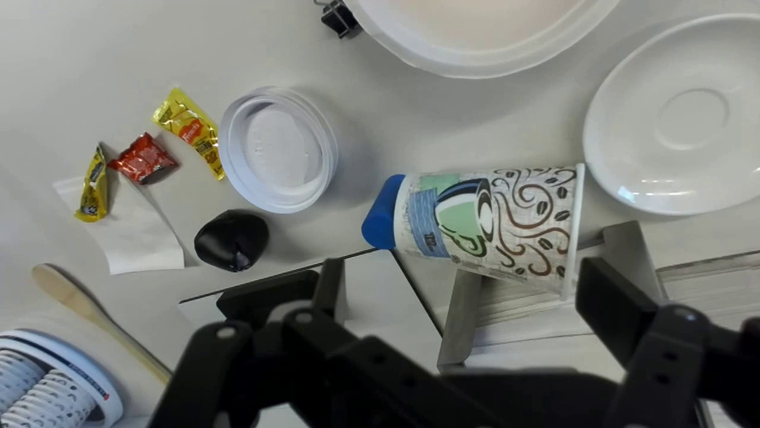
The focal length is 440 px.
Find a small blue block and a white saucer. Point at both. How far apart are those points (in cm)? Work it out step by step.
Small blue block: pixel (382, 215), depth ≈ 29.5 cm
White saucer: pixel (647, 112), depth ≈ 27.4 cm
Offset across the image ≈ 17.9 cm
Depth offset = 29.5 - 27.4 = 2.1 cm
Straight-line distance = sqrt(offset across the image^2 + depth offset^2) = sqrt(17.9^2 + 2.1^2) = 18.0 cm
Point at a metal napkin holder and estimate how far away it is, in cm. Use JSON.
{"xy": [463, 321], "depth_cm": 31.1}
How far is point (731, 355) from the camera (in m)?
0.11
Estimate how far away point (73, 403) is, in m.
0.65
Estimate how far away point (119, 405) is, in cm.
70.6
